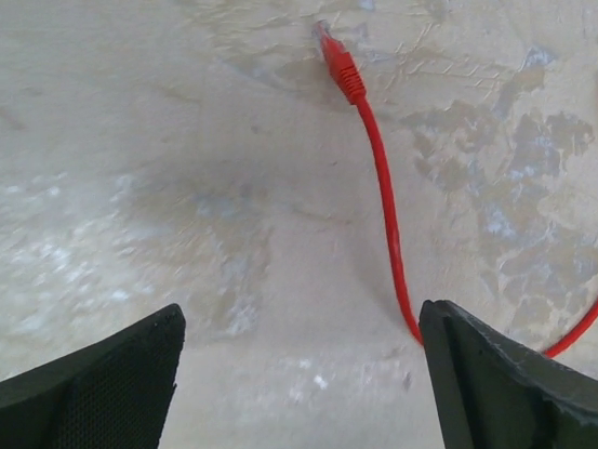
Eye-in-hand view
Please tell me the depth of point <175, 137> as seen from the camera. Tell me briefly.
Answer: Maybe 22.4 cm.
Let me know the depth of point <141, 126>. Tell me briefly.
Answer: The depth is 22.0 cm.
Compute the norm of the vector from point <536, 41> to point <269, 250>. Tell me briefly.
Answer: Roughly 19.8 cm in a straight line.
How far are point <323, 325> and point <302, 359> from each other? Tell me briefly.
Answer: Just about 2.2 cm.
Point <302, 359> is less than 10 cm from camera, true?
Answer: No.
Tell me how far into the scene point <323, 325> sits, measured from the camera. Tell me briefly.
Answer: 25.0 cm or so.
